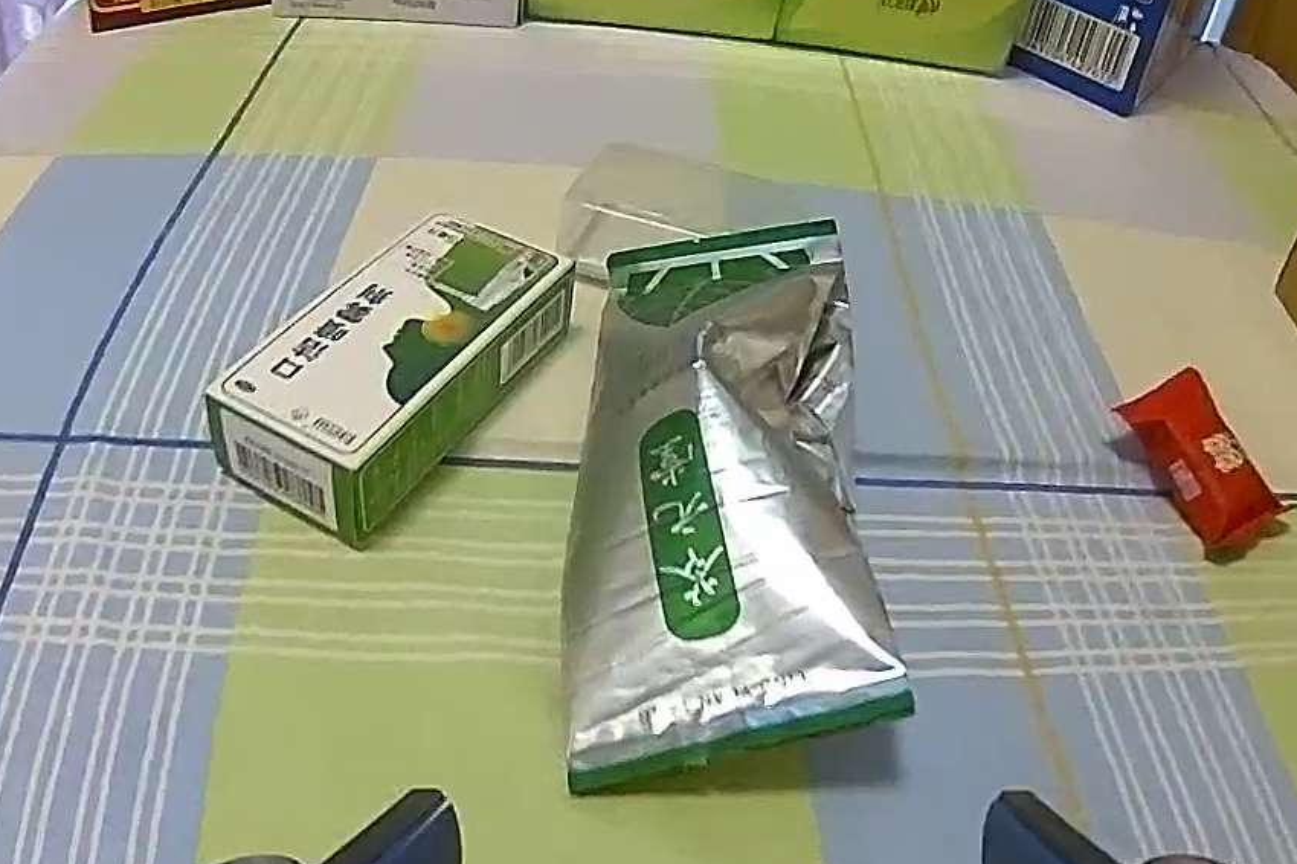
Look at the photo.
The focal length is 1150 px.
Edge to edge, how wide is the silver-green pouch at 717,586? In cm, please. 7.6 cm
